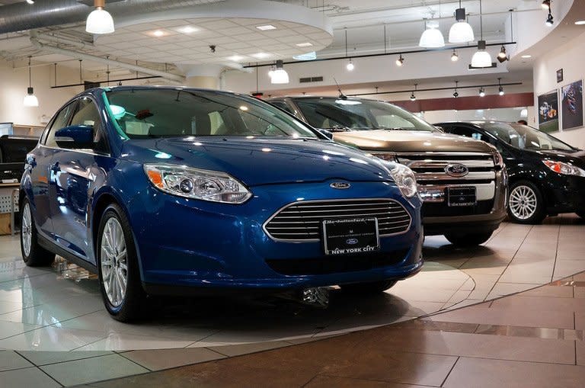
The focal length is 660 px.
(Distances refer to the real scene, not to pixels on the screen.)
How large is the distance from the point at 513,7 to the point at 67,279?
1459cm

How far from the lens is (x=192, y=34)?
14406mm

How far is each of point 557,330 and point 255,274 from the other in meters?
1.47

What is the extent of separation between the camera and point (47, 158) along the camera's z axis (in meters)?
4.51

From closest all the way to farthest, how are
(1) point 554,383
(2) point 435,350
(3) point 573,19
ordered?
(1) point 554,383
(2) point 435,350
(3) point 573,19

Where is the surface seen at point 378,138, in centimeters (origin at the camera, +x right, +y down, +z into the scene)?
(69, -45, 529)

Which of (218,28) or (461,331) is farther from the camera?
(218,28)

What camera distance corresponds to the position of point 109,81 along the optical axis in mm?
25594

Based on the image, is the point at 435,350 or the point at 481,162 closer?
the point at 435,350

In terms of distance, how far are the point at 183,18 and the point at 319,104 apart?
754 centimetres

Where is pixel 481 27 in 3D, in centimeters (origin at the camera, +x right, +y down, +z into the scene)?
(518, -457, 1809)

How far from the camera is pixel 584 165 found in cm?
789

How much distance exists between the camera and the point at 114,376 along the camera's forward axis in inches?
99.3

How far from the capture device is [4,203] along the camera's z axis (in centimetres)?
819

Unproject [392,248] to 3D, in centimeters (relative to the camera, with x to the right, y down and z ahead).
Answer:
(49, 26, 322)

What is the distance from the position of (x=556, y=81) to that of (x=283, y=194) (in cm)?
1372

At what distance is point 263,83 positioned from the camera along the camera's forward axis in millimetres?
22703

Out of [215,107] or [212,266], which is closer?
[212,266]

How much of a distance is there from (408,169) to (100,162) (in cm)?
169

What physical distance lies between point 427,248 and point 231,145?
321 cm

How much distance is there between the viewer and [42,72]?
22781 millimetres

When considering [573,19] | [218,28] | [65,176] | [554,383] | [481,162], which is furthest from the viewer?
[218,28]

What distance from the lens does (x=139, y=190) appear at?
3109 millimetres
